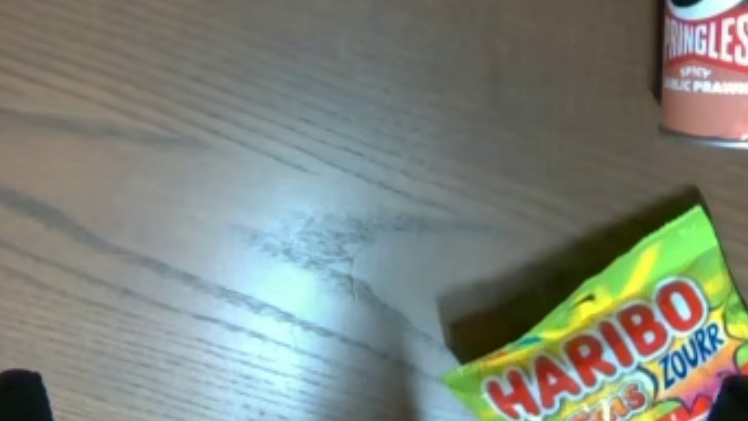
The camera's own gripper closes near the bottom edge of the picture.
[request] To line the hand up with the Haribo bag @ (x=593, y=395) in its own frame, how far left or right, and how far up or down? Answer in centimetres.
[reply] right 10.2 cm / down 16.8 cm
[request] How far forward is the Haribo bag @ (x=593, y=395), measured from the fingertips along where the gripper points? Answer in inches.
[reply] 6.8 in
